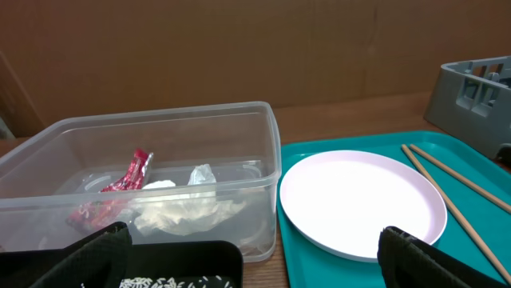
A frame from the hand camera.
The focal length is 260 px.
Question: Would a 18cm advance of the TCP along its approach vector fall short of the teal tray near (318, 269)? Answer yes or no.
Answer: no

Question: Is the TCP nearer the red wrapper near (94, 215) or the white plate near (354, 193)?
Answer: the red wrapper

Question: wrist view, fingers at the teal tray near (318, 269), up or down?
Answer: down

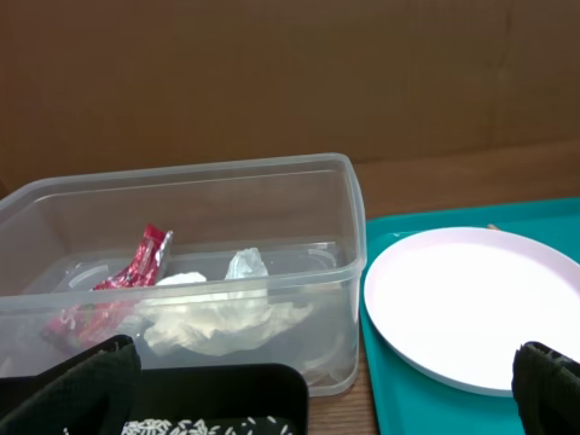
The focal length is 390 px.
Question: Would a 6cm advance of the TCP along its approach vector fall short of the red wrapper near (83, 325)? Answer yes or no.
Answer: yes

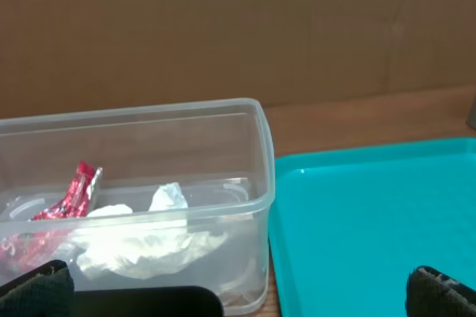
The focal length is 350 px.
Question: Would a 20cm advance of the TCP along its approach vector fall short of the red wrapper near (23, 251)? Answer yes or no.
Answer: no

